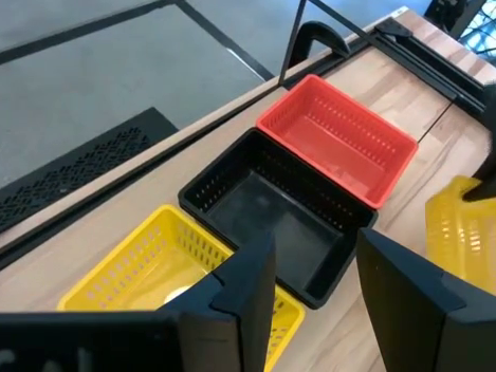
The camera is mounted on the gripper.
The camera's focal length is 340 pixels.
Of the two objects the black basket at pixel (258,193) and the red-orange basket at pixel (336,134), the farther one from the fingertips is the red-orange basket.
The side of the image the yellow basket at pixel (169,252) must move toward to reach the black basket at pixel (258,193) is the right.
In this shot, the vertical image direction of the yellow basket at pixel (169,252) with respect to the red-orange basket at pixel (336,134) is down.
